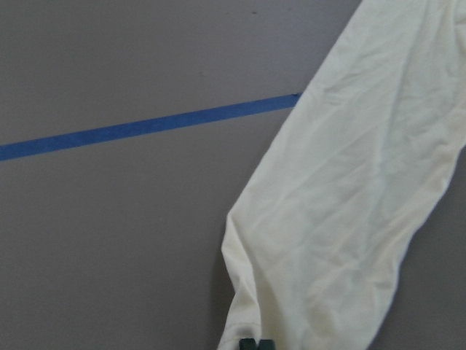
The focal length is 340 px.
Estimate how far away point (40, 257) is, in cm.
18.0
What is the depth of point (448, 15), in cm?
28.6
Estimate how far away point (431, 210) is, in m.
0.218
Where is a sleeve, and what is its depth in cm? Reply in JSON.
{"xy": [342, 211], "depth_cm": 20.9}
